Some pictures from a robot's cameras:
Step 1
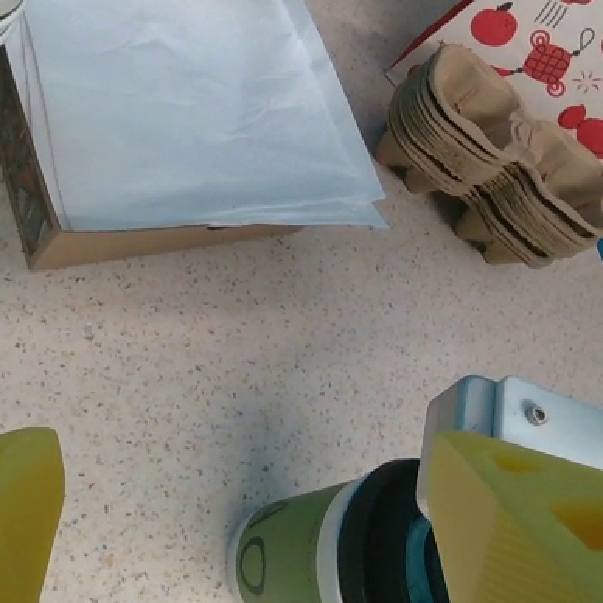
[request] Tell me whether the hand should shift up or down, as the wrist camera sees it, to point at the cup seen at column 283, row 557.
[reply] down
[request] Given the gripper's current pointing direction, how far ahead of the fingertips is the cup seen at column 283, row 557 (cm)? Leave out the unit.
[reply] 12.0
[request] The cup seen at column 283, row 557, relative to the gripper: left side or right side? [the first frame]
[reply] right
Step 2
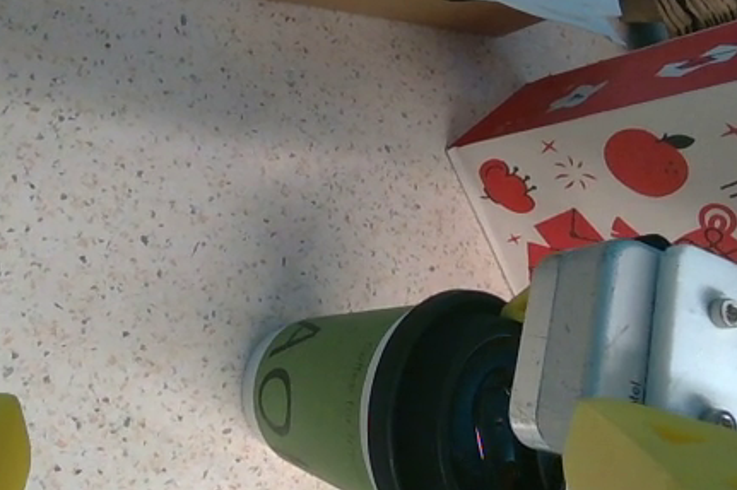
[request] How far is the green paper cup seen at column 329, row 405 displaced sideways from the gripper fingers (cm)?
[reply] right: 1.2
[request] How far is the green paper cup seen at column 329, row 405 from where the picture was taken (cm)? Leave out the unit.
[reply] 23.3
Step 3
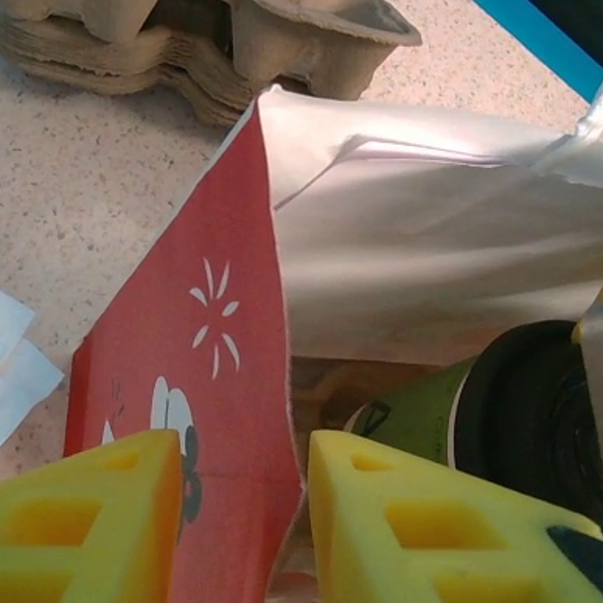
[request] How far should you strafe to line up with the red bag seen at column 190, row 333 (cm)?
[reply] left: 1.1
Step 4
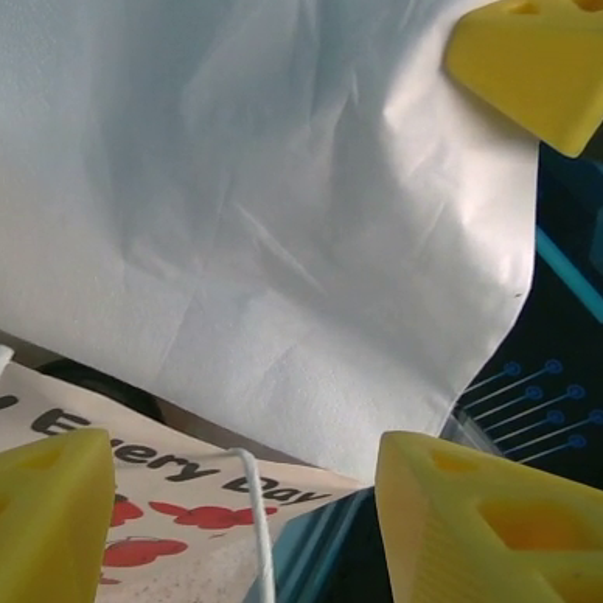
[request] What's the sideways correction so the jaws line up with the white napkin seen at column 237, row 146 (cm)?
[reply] left: 0.3
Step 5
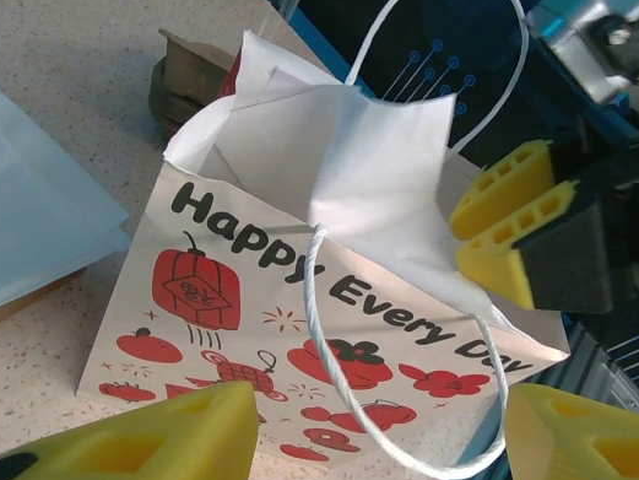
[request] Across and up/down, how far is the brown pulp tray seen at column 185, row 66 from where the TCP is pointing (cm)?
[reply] left: 17.2, up: 1.3
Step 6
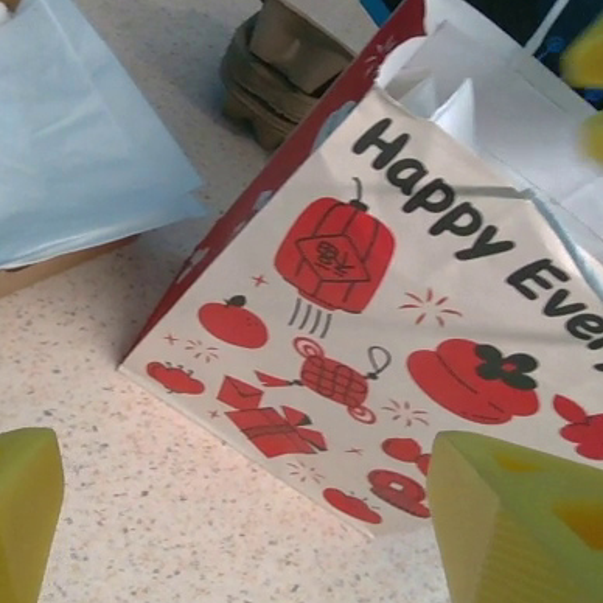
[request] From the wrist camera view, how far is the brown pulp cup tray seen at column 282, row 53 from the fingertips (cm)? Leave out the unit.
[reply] 42.0
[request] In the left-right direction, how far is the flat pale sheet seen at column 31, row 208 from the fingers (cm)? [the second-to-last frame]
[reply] left: 25.4
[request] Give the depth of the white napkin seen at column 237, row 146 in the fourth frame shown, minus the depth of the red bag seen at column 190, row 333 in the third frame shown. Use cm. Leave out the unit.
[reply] 5.9
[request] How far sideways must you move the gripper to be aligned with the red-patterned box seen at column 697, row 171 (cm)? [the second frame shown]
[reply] right: 18.8
